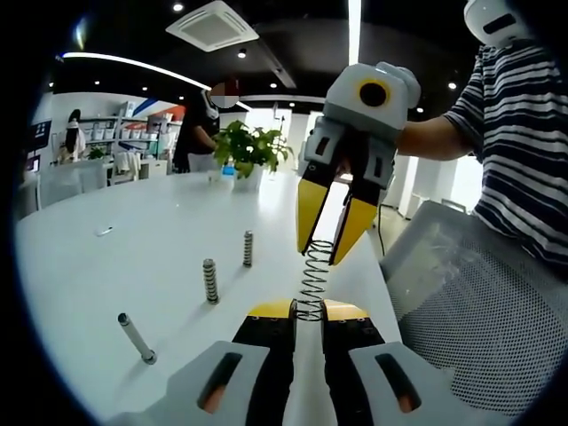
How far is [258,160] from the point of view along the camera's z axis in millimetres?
757

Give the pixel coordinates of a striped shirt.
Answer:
[524, 169]

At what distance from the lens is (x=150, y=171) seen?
2.17 meters

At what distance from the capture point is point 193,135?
3.891ft

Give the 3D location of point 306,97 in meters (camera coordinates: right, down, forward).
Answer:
(0.128, -2.709, 3.560)

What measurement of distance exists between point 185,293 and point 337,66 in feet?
11.71

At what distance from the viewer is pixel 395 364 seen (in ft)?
0.15

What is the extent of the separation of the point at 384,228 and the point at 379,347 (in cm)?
322.5

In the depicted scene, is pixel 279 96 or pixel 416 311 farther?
pixel 279 96

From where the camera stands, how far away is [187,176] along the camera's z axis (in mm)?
1048

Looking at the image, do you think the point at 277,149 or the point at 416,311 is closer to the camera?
the point at 416,311

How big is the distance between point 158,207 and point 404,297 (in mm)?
668

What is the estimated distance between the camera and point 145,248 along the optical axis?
0.25 metres

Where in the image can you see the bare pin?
[136, 337]

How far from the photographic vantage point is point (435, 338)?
15.9 centimetres

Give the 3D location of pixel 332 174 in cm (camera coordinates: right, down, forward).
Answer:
(2.4, -3.3, 13.6)

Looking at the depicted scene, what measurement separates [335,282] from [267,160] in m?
0.63

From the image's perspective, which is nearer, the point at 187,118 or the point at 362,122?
the point at 362,122

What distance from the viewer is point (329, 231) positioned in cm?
50.4
